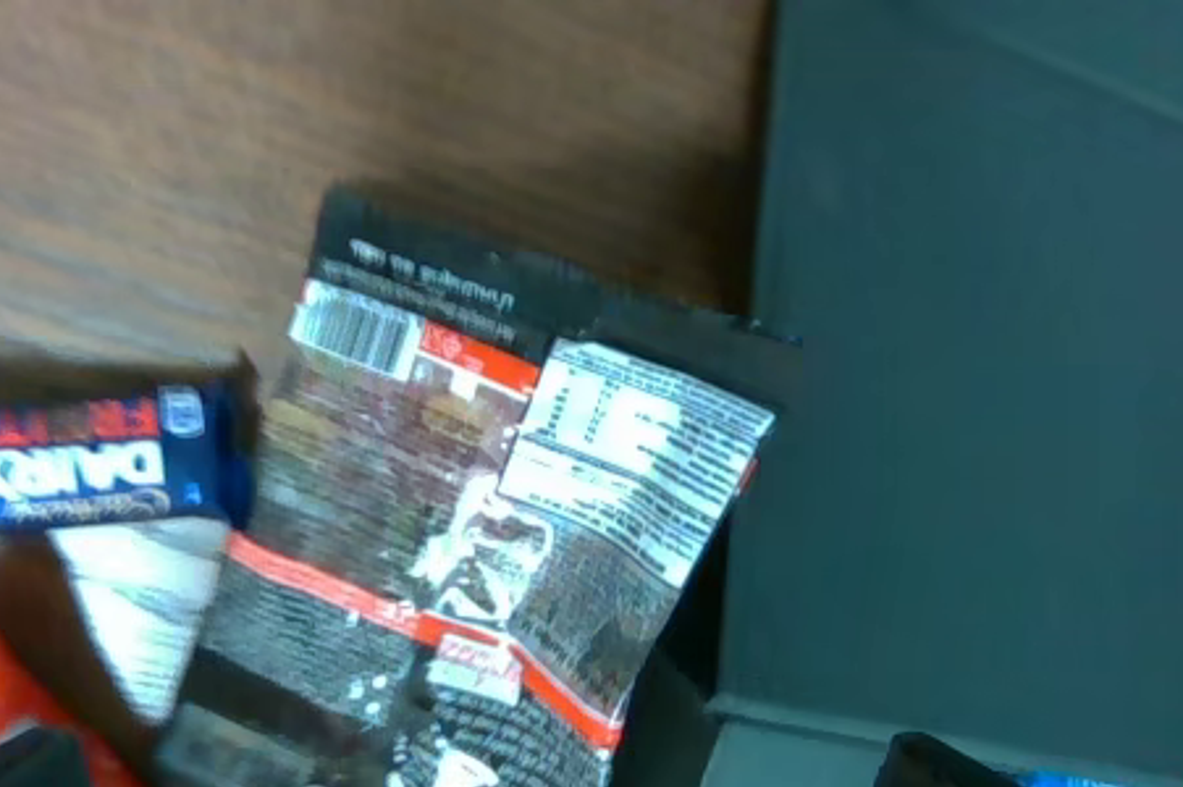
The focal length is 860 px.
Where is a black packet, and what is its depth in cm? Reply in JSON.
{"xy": [523, 410], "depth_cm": 19.3}
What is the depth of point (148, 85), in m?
0.194
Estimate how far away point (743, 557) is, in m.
0.173
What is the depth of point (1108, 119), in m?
0.230
